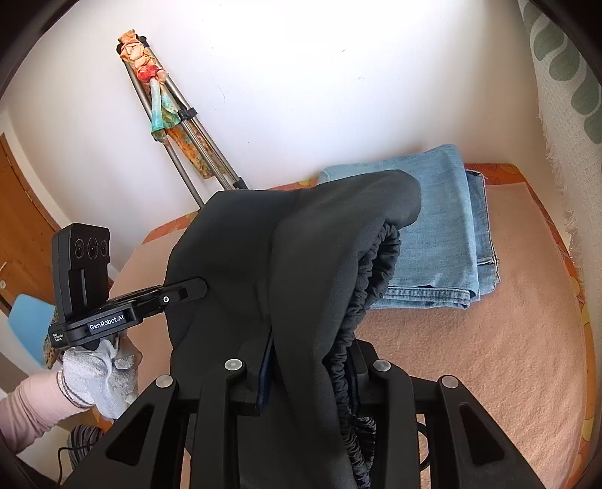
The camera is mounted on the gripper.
- depth reading for the spot at column 456, row 255 (inches): 7
- farther item, the spot at column 453, row 185 vs the spot at column 309, row 110: spot at column 309, row 110
- distance camera to the spot at column 440, row 96 (inches): 10
- the spot at column 394, row 134 z-depth (inches): 13
- the spot at column 275, row 143 observed depth (inches): 16
- the spot at column 189, row 102 distance to camera (inches): 14
- Distance (the spot at column 275, row 143, the spot at column 189, row 102) (inches): 8
- distance the spot at column 394, row 134 to the spot at column 456, row 255 (inches): 10
